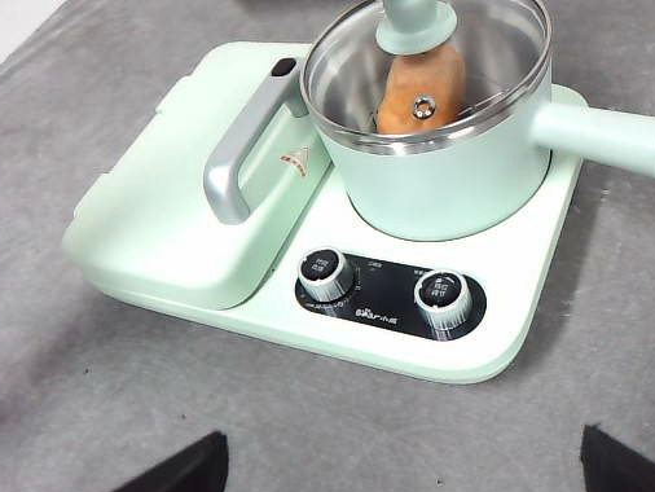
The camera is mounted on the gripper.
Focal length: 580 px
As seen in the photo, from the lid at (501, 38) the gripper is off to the left.
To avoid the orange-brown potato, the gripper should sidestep left.
